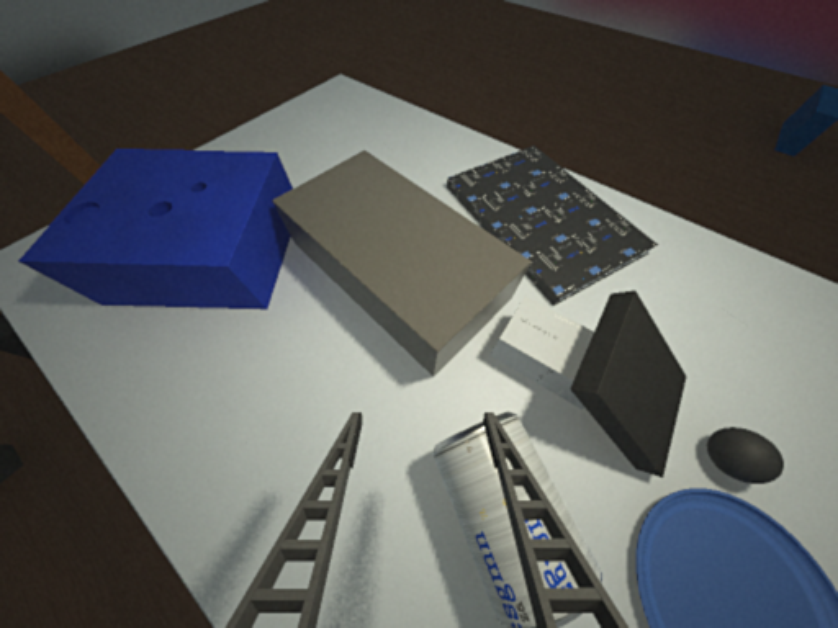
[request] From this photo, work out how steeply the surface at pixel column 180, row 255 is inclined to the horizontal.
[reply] 1°
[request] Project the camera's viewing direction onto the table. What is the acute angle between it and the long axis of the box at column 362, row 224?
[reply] 45°
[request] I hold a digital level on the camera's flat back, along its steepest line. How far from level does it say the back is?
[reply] 29°
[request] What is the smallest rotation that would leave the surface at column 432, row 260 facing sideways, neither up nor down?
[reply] 90°
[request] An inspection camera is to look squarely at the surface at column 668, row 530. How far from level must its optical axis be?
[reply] 88°
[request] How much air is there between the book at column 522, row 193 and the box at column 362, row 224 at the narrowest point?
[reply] 3.7 cm
